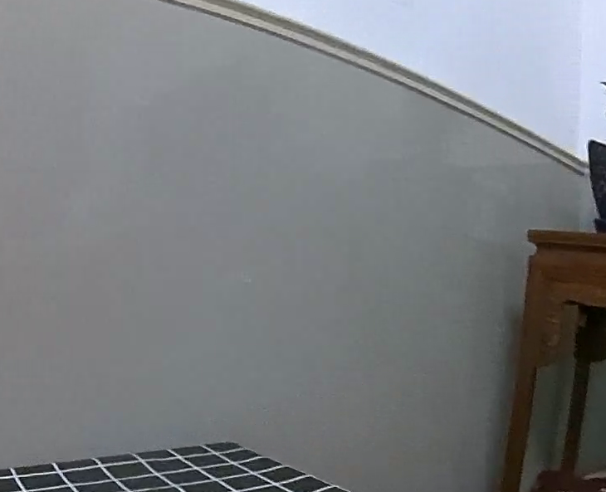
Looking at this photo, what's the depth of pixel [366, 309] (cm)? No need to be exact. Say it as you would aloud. eighty-nine centimetres
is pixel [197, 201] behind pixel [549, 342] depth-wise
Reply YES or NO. NO
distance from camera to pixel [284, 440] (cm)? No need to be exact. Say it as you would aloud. seventy-eight centimetres
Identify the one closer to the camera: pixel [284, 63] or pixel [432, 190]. pixel [284, 63]
